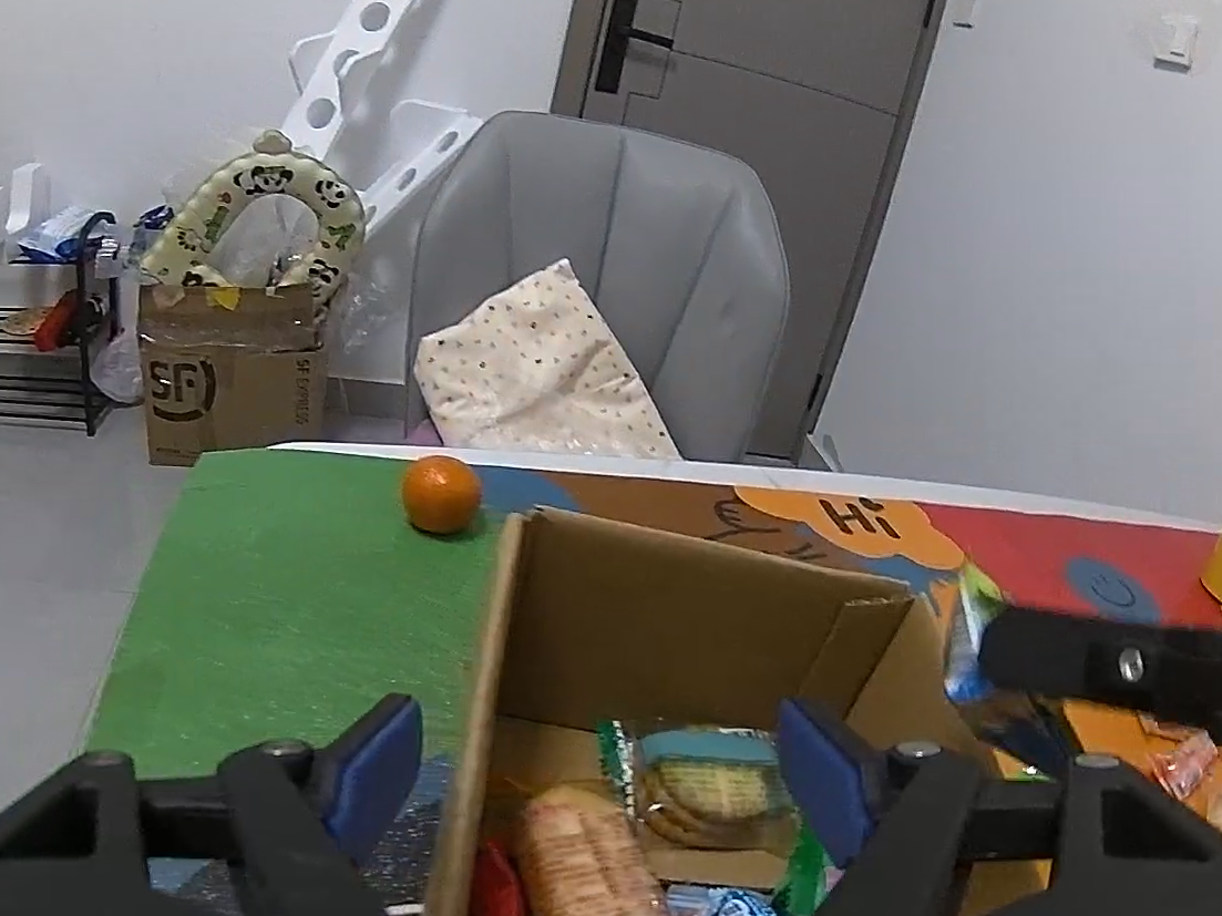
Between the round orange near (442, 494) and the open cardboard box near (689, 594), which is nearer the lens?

The open cardboard box is closer to the camera.

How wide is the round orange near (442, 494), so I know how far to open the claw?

I'd put it at 4.4 cm.

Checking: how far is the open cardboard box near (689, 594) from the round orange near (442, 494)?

About 18.2 cm, straight-line.

